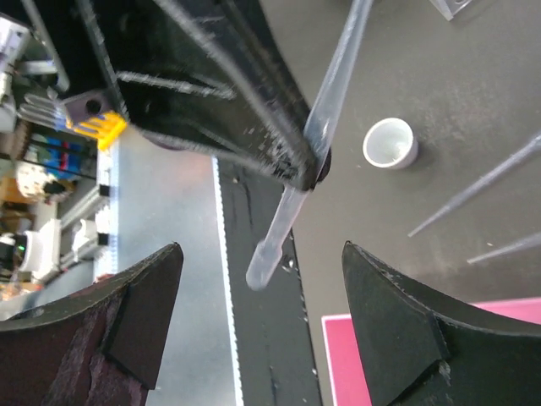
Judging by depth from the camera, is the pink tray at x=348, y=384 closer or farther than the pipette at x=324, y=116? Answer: Farther.
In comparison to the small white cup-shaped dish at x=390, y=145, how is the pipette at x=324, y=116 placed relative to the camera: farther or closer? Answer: Closer.
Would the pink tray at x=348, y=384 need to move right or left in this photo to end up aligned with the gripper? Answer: Left.
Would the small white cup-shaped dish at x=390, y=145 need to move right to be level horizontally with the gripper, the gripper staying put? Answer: No.
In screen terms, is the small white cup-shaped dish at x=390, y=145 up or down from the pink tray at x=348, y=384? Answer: Up.
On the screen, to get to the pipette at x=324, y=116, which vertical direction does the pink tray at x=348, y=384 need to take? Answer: Up.
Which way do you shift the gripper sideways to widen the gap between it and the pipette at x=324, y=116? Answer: Left.
